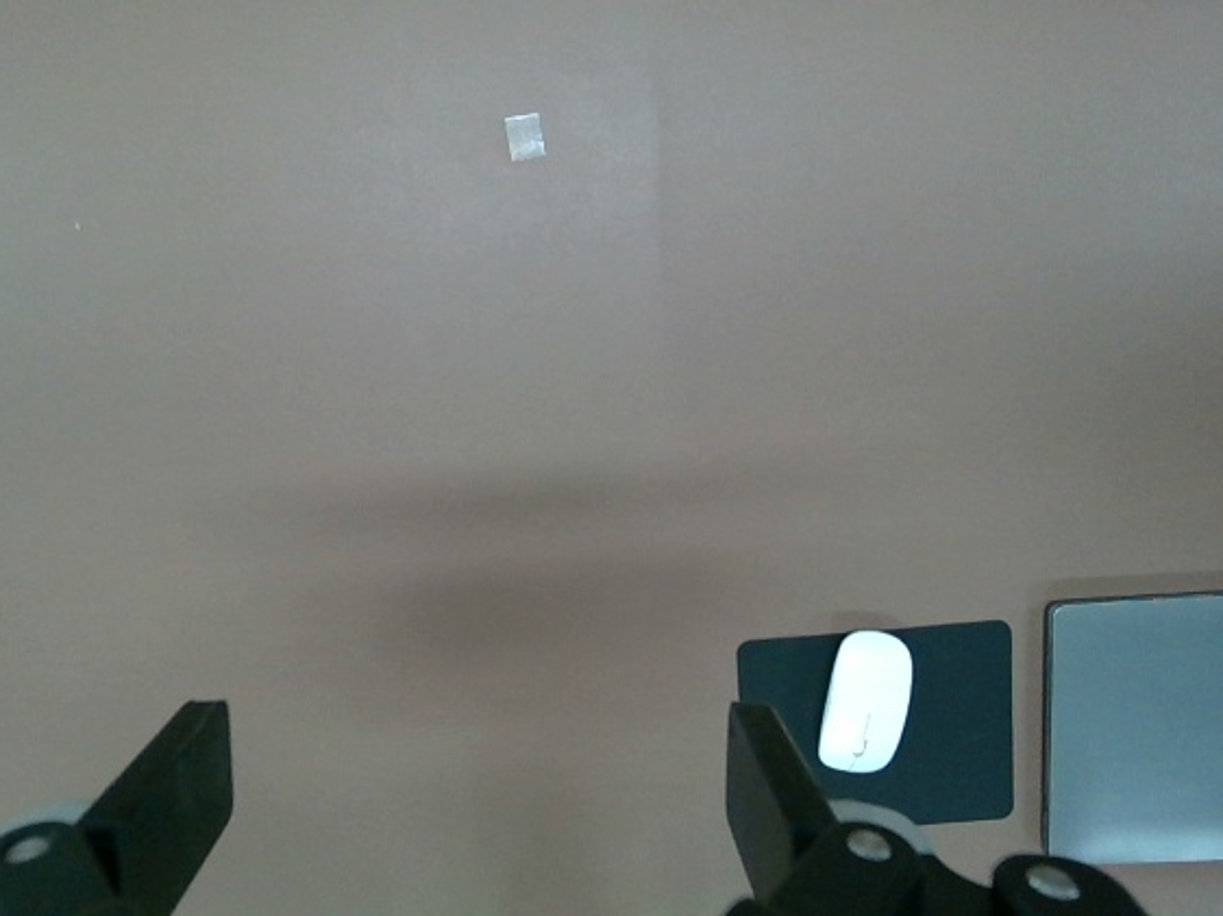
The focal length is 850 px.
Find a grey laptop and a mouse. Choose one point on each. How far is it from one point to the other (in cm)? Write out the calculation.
Grey laptop: at (1132, 664), depth ≈ 62.7 cm
Mouse: at (871, 675), depth ≈ 62.1 cm
Offset across the image ≈ 19.9 cm
Depth offset = 62.7 - 62.1 = 0.6 cm
Straight-line distance = sqrt(offset across the image^2 + depth offset^2) = sqrt(19.9^2 + 0.6^2) = 19.9 cm
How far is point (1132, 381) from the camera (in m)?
0.601
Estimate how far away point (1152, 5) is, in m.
0.563
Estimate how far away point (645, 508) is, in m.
0.623
